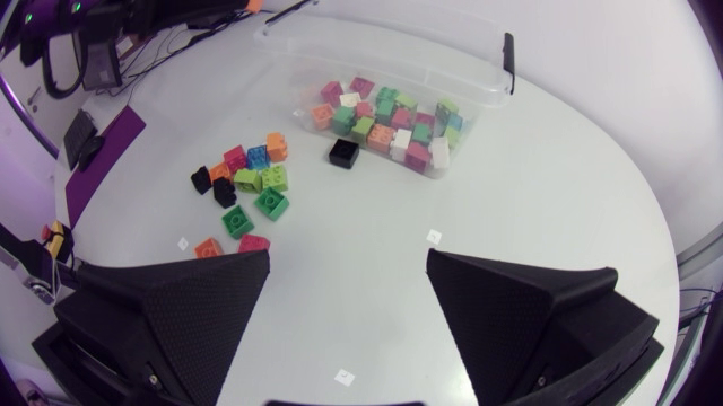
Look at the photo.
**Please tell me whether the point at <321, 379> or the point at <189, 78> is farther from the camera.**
The point at <189, 78>.

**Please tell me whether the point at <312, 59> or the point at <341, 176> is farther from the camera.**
The point at <341, 176>.

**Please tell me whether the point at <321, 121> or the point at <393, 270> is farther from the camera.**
The point at <321, 121>.

